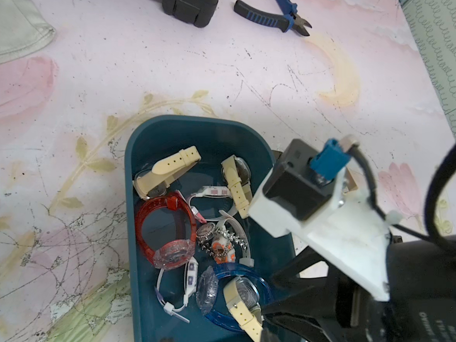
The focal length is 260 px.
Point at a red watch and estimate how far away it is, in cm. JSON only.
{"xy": [175, 253], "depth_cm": 24.5}
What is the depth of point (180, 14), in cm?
37.2
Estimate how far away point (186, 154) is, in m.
0.267
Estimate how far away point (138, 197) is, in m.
0.279
